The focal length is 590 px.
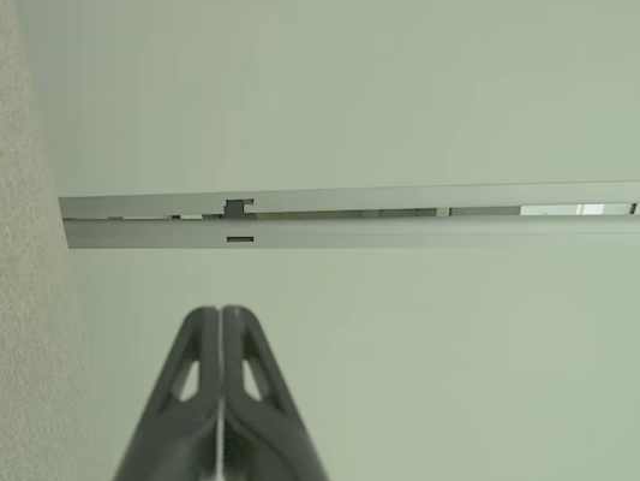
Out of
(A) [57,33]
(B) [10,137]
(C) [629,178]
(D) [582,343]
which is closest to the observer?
(B) [10,137]

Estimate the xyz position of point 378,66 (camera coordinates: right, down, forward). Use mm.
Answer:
(63, -191, 686)

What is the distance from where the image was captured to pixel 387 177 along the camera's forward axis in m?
0.74

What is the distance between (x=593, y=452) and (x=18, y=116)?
969 mm

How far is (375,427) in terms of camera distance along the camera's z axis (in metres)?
0.91

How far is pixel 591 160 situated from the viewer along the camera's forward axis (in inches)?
30.05

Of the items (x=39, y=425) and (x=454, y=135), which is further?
(x=454, y=135)

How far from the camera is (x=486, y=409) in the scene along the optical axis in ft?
2.99

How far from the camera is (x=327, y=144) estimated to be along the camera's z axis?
0.72m

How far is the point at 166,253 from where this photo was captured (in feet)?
2.48

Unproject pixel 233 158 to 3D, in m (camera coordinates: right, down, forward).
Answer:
(-0.102, -0.100, 0.707)

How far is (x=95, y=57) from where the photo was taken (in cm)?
63.8

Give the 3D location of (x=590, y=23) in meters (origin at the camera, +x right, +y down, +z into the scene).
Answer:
(0.282, -0.229, 0.699)

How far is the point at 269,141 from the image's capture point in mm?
704

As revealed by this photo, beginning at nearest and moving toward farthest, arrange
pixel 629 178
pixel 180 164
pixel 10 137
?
pixel 10 137 < pixel 180 164 < pixel 629 178

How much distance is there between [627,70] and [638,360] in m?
0.41

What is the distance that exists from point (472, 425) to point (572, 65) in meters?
0.52

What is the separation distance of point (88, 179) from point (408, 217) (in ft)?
1.35

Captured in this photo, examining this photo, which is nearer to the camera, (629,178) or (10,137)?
(10,137)

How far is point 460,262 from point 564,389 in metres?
0.27

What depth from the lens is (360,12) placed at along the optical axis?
2.166ft

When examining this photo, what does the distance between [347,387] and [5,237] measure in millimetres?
650

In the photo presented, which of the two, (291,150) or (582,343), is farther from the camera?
(582,343)
